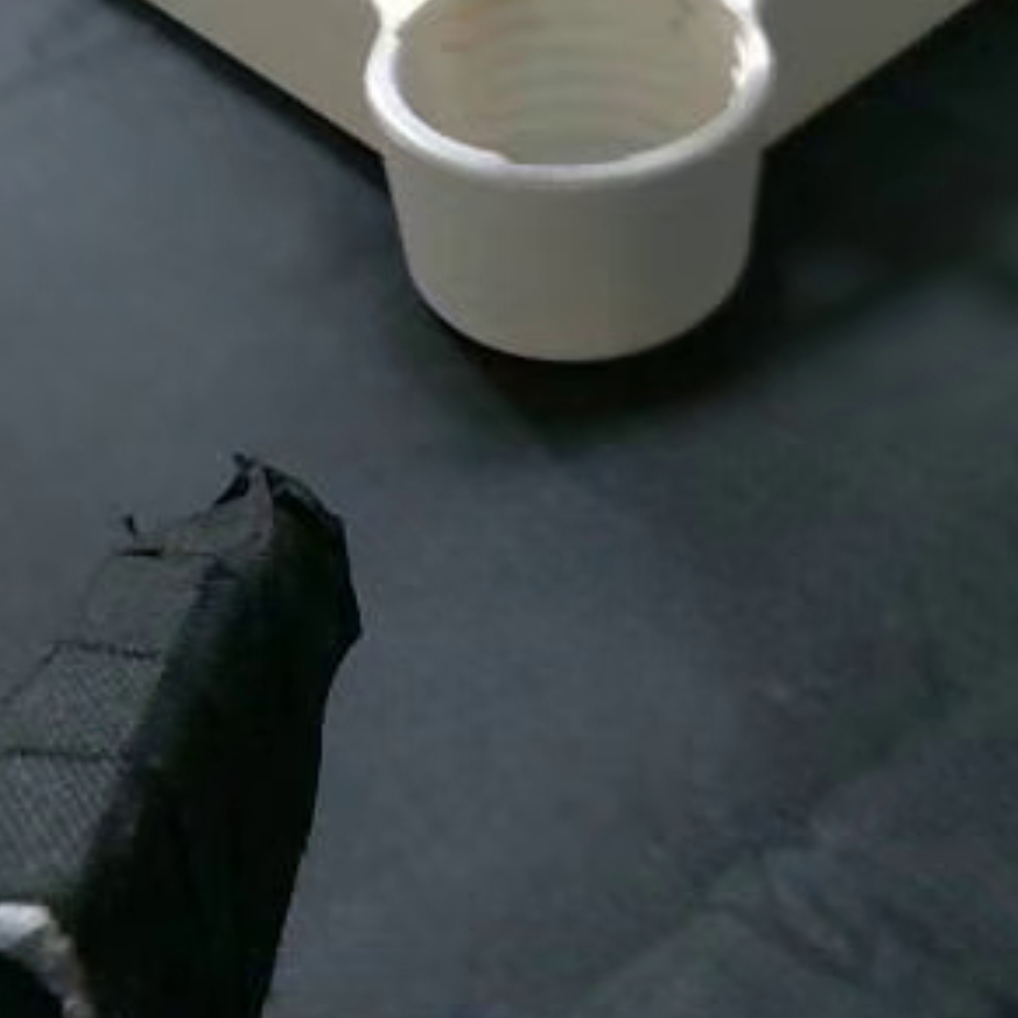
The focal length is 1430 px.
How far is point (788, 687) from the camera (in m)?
0.17
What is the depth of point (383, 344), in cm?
21.3
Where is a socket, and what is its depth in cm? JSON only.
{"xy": [571, 110], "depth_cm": 22.0}
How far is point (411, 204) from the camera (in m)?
0.20
